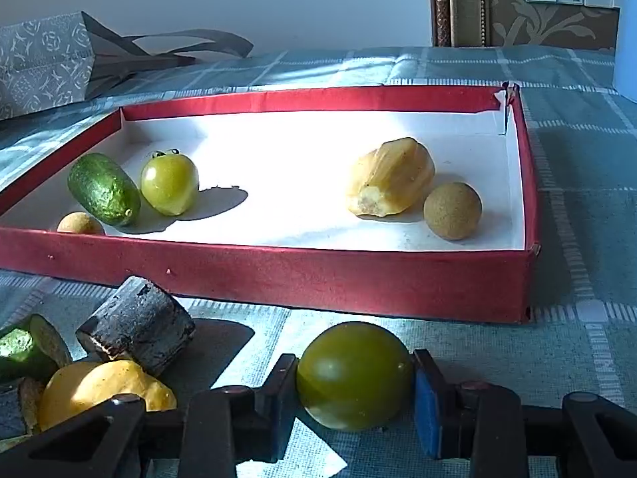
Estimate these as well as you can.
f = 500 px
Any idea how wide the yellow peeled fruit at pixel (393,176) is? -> 5.1 cm
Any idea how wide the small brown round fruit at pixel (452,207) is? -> 2.7 cm
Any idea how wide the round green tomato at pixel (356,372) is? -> 3.1 cm
